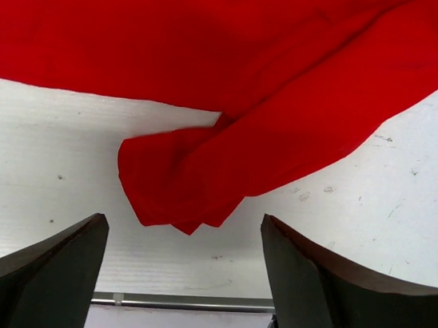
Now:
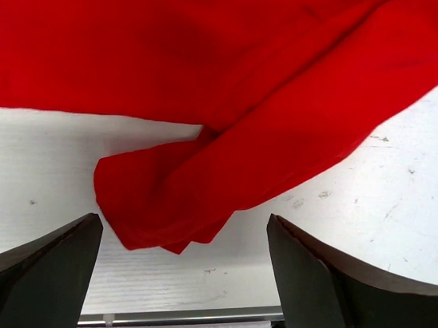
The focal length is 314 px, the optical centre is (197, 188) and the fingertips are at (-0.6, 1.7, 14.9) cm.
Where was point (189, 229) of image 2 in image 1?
[200, 210]
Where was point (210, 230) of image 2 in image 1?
[220, 213]
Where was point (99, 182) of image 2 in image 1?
[122, 160]
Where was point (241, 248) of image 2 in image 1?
[247, 237]
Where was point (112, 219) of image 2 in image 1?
[131, 195]
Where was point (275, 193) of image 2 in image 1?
[282, 183]
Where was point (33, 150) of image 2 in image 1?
[65, 128]
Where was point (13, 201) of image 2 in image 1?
[43, 175]
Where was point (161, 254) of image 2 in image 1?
[173, 234]
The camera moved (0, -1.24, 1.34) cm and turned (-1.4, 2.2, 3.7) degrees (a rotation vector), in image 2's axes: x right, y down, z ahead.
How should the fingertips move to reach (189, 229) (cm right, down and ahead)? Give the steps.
In image 1: (200, 210)
Lens distortion: small
Corrected for the turn = (200, 210) rotated by (1.4, -2.2, -3.7) degrees = (189, 202)
Shift in y = 202 − 229 = -27 px
Pixels from centre = 202 − 188 = 14 px
Depth = (focal length × move down − pixels from centre × move ahead) ÷ shift = (314 × (-1.24) − 14 × 1.34) ÷ (-27) = (-389.36 − 18.76) ÷ (-27) = -408.12 ÷ (-27) = 15.1 cm
Right of the camera = (x − centre x) × depth ÷ focal length = (189 − 197) × 15.1 ÷ 314 = -0.4 cm
Down from the camera = (y − centre y) × depth ÷ focal length = (229 − 188) × 15.1 ÷ 314 = 2.0 cm
Offset = (right, down, depth) − fingertips = (-0.4, 2.0, 15.1) − (-0.6, 1.7, 14.9) = (0.2, 0.3, 0.2) cm
Between the fingers? yes
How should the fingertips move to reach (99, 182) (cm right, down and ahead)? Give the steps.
In image 1: (122, 160)
Lens distortion: small
Corrected for the turn = (122, 160) rotated by (1.4, -2.2, -3.7) degrees = (107, 157)
Shift in y = 157 − 182 = -25 px
Pixels from centre = 157 − 188 = -31 px
Depth = (focal length × move down − pixels from centre × move ahead) ÷ shift = (314 × (-1.24) − (-31) × 1.34) ÷ (-25) = (-389.36 − (-41.54)) ÷ (-25) = -347.82 ÷ (-25) = 13.9 cm
Right of the camera = (x − centre x) × depth ÷ focal length = (99 − 197) × 13.9 ÷ 314 = -4.3 cm
Down from the camera = (y − centre y) × depth ÷ focal length = (182 − 188) × 13.9 ÷ 314 = -0.3 cm
Offset = (right, down, depth) − fingertips = (-4.3, -0.3, 13.9) − (-0.6, 1.7, 14.9) = (-3.7, -2.0, -1.0) cm
Between the fingers? no
